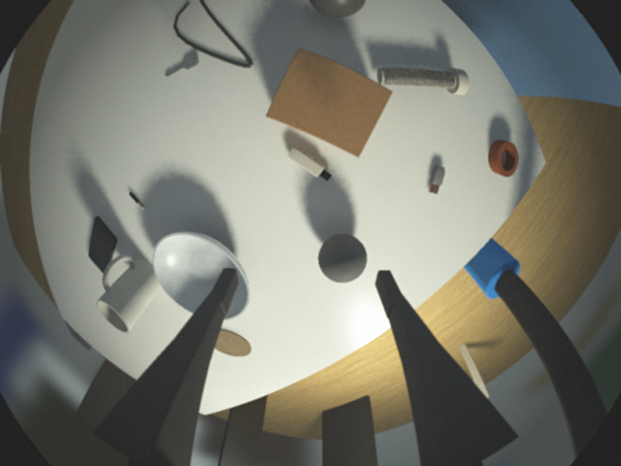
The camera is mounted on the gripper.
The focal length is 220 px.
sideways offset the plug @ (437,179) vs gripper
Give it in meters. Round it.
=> 0.15 m right or so.
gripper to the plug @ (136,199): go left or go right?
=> It's left for the plug @ (136,199).
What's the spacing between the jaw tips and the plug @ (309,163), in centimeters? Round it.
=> Looks like 12 cm.
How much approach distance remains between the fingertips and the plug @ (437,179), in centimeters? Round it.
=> That'd be 11 cm.
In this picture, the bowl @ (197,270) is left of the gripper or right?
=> For the bowl @ (197,270), it's left.
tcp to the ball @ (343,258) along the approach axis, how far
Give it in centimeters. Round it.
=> Approximately 7 cm.
